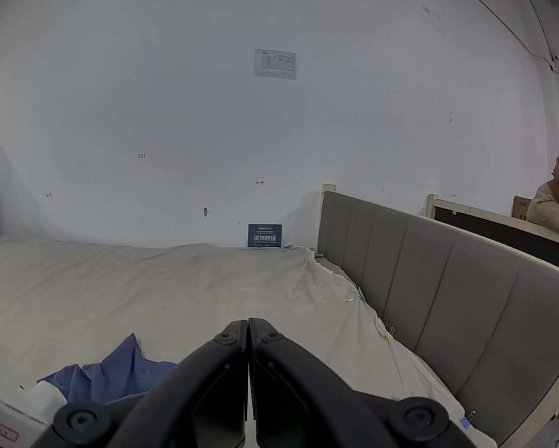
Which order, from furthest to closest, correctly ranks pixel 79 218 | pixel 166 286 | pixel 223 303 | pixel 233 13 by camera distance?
pixel 79 218
pixel 233 13
pixel 166 286
pixel 223 303

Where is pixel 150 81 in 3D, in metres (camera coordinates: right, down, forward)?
(-0.638, -0.732, 0.943)

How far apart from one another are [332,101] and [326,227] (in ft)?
2.246

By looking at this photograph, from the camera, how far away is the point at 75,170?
0.947 meters

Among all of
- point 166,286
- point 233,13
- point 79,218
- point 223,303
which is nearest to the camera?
point 223,303

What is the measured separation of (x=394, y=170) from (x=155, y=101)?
1408 mm

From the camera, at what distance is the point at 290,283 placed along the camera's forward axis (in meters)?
0.806

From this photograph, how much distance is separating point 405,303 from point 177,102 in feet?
4.067

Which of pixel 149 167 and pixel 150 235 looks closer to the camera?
pixel 149 167

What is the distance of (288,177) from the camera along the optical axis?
1215mm

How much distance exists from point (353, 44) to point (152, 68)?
1143mm

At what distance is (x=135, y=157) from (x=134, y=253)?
484 mm

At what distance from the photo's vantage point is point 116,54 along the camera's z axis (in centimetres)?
84.9

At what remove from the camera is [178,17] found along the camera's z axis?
2.870 ft

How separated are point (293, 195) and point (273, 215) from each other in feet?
0.490

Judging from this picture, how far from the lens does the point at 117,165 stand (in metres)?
1.006

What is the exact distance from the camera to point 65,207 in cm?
97.1

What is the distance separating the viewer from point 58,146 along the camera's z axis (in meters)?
0.885

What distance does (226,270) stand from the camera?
88.9 centimetres

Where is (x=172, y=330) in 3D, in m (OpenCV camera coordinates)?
(-0.260, 0.268, 0.513)

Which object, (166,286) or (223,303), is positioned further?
(166,286)

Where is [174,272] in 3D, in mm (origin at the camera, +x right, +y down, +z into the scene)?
(-393, 185, 824)
